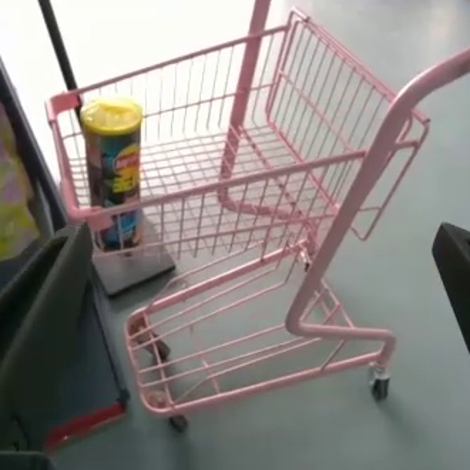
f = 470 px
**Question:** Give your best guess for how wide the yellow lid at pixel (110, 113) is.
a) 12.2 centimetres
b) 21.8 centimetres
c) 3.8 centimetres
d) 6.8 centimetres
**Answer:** d) 6.8 centimetres

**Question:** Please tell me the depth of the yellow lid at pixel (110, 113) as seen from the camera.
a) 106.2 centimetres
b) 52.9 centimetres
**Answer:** b) 52.9 centimetres

